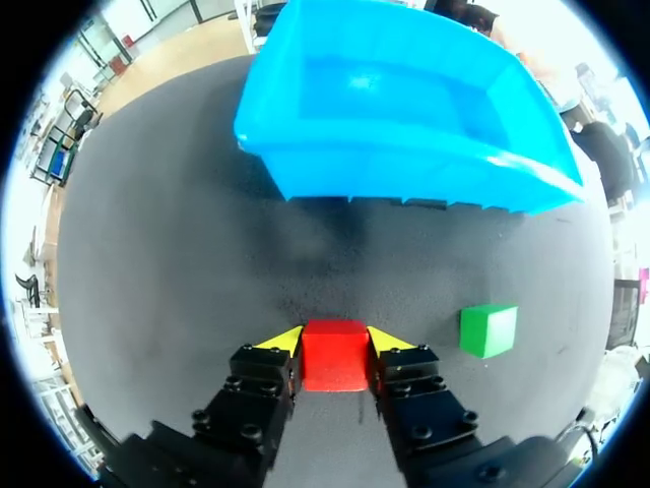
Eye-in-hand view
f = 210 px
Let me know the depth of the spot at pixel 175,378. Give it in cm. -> 10.8 cm
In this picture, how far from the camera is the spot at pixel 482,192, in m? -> 0.102 m
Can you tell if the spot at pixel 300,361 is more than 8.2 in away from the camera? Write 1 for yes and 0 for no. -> 0
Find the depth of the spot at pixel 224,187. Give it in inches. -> 5.0 in
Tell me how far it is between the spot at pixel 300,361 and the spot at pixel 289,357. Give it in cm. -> 1.4 cm
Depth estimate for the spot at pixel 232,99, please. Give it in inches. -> 5.4 in
